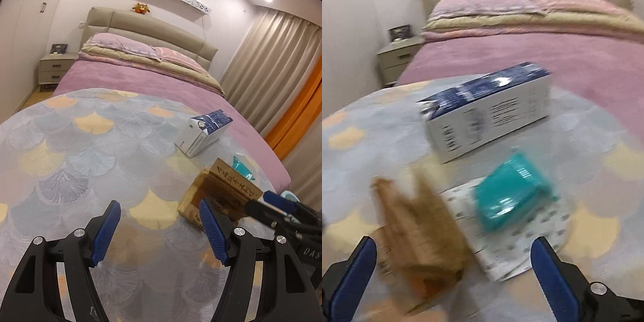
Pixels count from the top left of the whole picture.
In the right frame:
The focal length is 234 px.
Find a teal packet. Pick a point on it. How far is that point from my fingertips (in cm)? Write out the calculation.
Where the fingertips would meet: pixel (458, 246), depth ≈ 12.9 cm
Teal packet: pixel (509, 193), depth ≈ 15.1 cm
Forward = object depth - fingertip depth = 15.1 - 12.9 = 2.2 cm
Right of the fingertips ≈ 3.4 cm
Down from the fingertips ≈ -2.9 cm
Distance = √(forward² + right² + down²) = √(2.2² + 3.4² + (-2.9)²) = 5.0 cm
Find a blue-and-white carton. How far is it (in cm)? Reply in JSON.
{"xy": [487, 114], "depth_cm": 20.0}
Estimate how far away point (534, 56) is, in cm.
85.2
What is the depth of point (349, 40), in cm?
143.8
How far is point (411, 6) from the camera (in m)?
1.71
